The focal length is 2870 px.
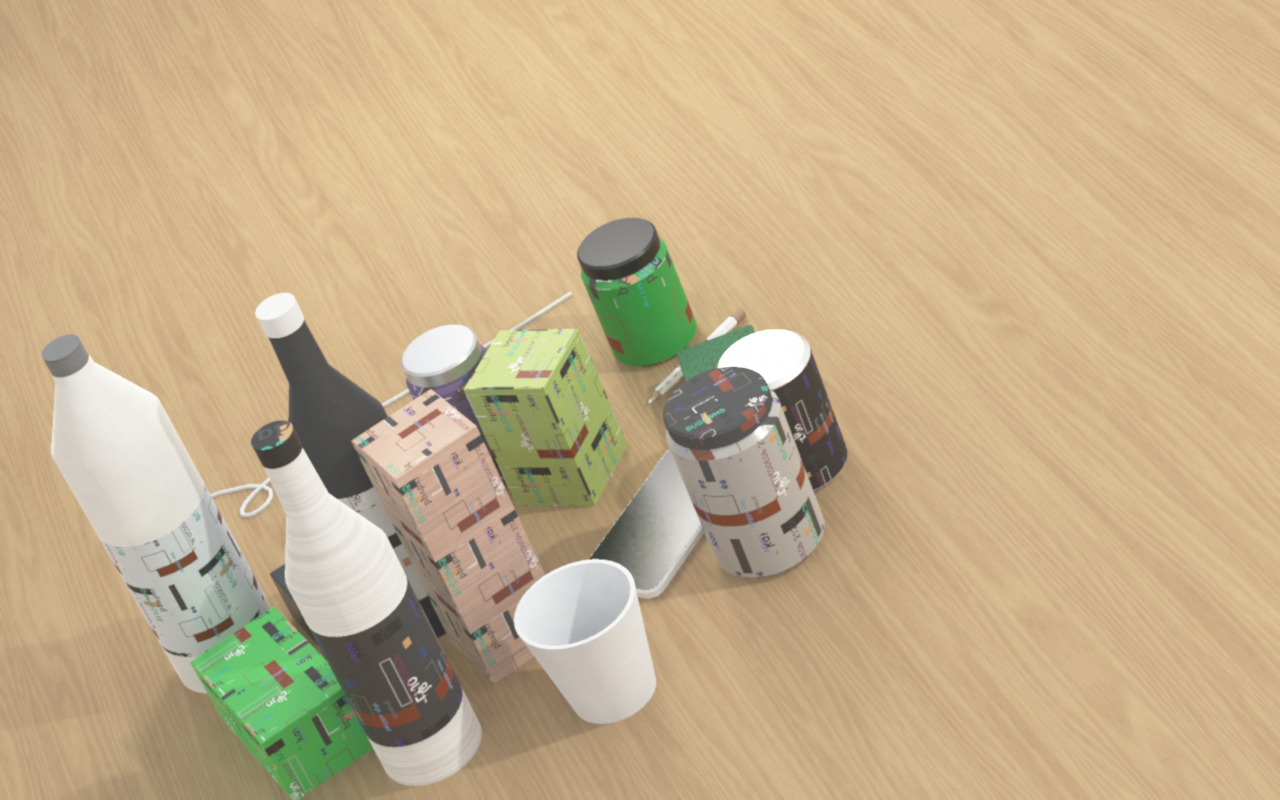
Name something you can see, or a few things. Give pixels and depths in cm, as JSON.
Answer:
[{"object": "box", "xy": [282, 703], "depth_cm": 207.6}]

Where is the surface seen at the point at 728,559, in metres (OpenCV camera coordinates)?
(0.065, 0.117, 2.105)

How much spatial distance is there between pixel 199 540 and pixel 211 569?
2.7 centimetres

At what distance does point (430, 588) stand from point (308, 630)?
0.147m

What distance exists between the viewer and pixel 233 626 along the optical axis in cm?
218.5

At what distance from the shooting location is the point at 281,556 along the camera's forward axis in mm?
2326

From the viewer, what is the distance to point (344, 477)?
2083mm

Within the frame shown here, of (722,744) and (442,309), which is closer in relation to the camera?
(722,744)

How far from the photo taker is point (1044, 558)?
2.028 metres

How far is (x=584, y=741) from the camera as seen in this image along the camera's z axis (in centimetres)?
203.4

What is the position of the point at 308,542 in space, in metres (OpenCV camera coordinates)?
(-0.224, 0.096, 1.939)

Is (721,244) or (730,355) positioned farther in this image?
(721,244)

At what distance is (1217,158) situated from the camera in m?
2.336

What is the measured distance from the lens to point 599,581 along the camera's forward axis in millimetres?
2051

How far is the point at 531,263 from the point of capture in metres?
2.548

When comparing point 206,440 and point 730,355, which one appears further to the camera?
point 206,440

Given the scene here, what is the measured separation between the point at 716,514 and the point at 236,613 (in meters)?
0.387

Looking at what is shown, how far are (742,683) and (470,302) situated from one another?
619 millimetres
